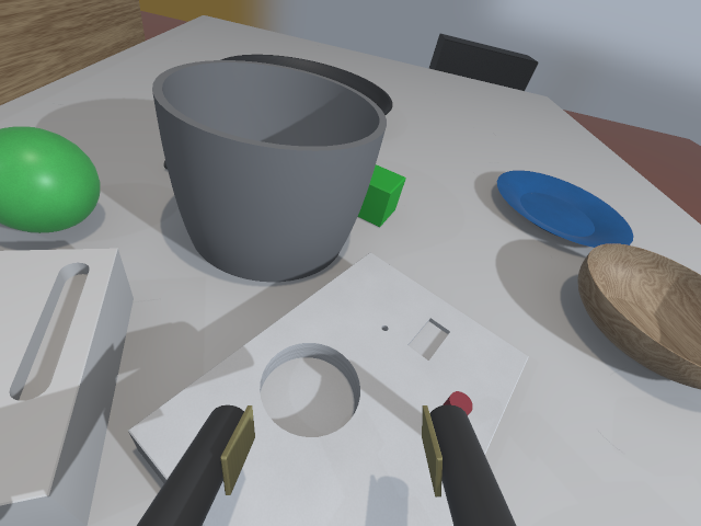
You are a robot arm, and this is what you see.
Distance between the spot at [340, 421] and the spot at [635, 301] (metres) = 0.30 metres
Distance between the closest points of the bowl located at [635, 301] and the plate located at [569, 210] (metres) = 0.03 metres
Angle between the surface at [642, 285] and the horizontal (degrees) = 41°
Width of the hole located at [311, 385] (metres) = 0.05 metres
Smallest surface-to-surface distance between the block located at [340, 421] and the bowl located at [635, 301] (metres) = 0.08 metres
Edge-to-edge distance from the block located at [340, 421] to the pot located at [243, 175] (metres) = 0.02 metres
